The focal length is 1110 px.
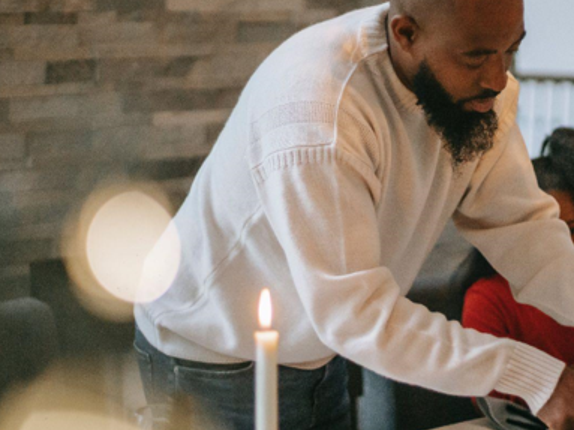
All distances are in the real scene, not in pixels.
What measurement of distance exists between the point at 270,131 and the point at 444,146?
304 millimetres

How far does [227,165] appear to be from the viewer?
1807 mm

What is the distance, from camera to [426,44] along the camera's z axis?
1.66 metres

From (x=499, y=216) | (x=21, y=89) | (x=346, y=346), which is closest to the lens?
(x=346, y=346)

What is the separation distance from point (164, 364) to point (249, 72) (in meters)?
0.93

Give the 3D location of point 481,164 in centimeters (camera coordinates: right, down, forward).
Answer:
(33, -9, 188)

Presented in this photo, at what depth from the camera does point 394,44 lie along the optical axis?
170cm

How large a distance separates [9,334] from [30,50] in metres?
0.63

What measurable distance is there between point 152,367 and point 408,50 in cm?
76

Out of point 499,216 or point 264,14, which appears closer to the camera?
point 499,216

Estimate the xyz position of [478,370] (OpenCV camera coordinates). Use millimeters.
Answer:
(261, 213, 1500)

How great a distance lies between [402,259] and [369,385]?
532 millimetres

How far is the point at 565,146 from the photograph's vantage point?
2.41m

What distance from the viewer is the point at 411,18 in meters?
1.67

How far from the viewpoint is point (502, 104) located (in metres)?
1.89

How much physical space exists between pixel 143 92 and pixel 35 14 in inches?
11.7

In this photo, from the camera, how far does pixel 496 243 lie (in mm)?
1941

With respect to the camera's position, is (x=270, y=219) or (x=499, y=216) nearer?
(x=270, y=219)

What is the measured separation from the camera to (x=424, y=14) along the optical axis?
5.39 ft

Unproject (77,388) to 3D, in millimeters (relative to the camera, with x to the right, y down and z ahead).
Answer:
(-456, 380, 2480)

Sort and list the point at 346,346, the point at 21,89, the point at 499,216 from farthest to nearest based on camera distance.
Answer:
the point at 21,89 → the point at 499,216 → the point at 346,346

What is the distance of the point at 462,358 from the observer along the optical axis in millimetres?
1502
